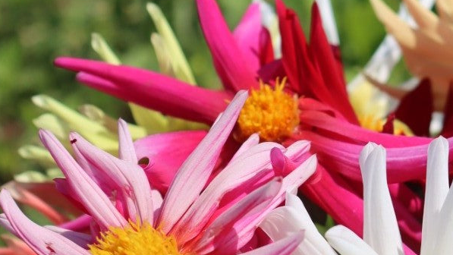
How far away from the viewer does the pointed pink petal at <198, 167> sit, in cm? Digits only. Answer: 42.3
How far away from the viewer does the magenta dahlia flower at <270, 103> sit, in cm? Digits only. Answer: 46.1
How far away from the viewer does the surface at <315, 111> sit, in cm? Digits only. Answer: 46.2
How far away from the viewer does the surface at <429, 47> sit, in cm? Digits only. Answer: 50.0
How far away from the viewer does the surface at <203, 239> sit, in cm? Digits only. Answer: 41.5
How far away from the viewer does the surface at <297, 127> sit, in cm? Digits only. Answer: 46.2
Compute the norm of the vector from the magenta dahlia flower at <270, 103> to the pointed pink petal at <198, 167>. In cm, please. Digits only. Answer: 4.5
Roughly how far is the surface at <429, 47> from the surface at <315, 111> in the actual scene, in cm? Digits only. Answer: 5.4
